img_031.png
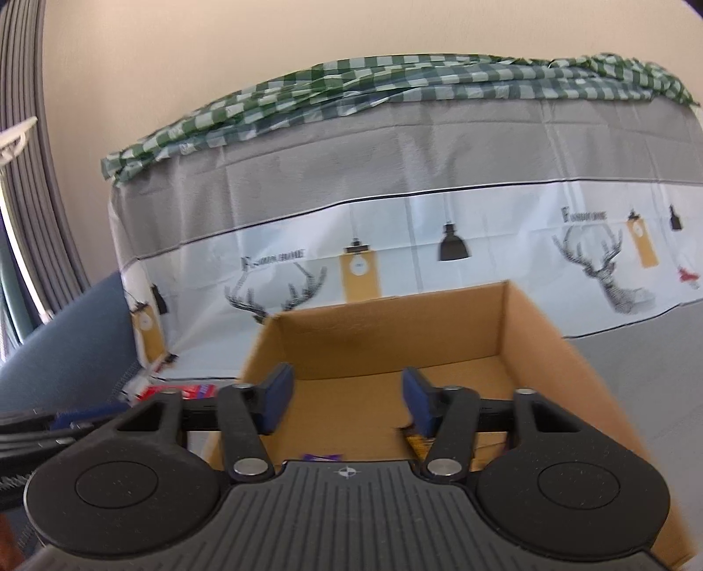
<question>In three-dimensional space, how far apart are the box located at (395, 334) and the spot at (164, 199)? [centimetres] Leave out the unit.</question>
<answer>51.9</answer>
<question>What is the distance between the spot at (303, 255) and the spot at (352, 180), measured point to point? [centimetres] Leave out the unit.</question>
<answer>15.5</answer>
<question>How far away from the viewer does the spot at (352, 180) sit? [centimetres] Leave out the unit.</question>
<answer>54.3</answer>
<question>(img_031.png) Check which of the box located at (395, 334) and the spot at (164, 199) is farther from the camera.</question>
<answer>spot at (164, 199)</answer>
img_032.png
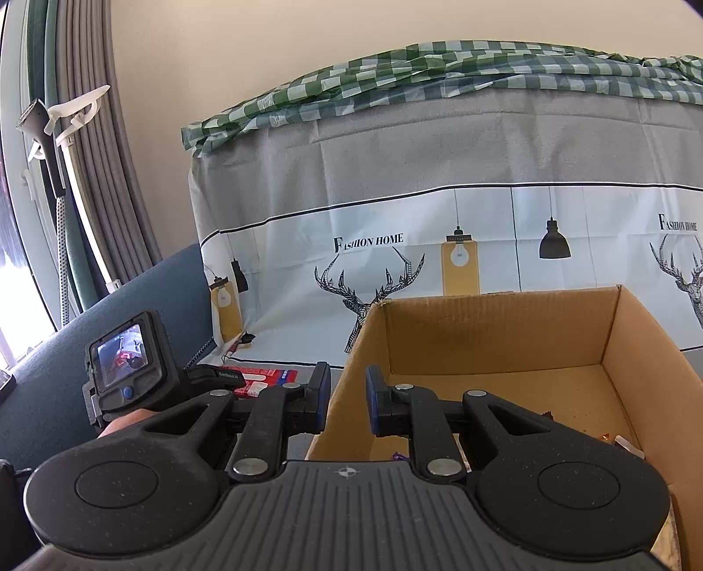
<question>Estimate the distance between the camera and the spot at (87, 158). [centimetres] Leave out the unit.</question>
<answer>66.2</answer>
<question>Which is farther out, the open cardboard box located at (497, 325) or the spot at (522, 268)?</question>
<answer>spot at (522, 268)</answer>
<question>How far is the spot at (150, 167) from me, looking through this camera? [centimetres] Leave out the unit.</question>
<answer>83.0</answer>
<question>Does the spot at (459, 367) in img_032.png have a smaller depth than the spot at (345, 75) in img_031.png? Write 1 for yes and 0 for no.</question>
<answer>1</answer>
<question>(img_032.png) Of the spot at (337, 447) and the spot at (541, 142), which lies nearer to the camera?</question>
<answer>spot at (337, 447)</answer>
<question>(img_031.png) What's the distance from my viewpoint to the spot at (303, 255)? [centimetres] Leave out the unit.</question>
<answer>55.1</answer>
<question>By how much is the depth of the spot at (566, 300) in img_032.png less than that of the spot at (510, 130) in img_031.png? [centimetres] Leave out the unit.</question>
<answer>22.9</answer>
